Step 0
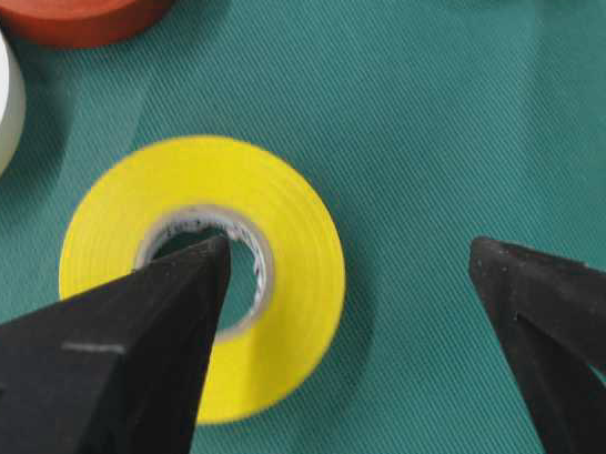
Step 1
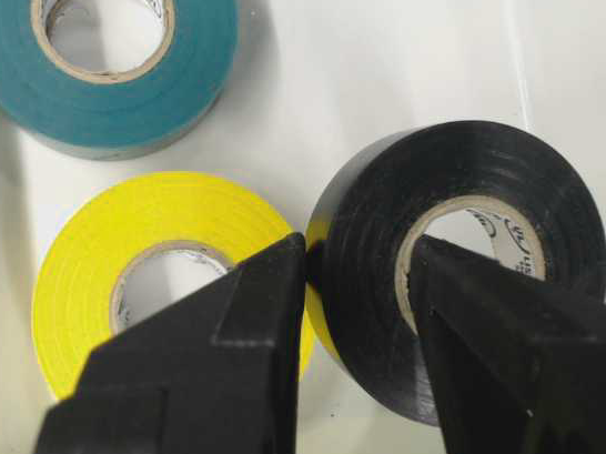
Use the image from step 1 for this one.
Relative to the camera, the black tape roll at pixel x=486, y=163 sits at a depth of 6.2 inches.
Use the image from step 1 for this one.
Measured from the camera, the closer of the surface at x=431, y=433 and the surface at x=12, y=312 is the surface at x=12, y=312.
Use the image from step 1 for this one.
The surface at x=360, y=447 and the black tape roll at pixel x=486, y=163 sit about 4.1 inches from each other.
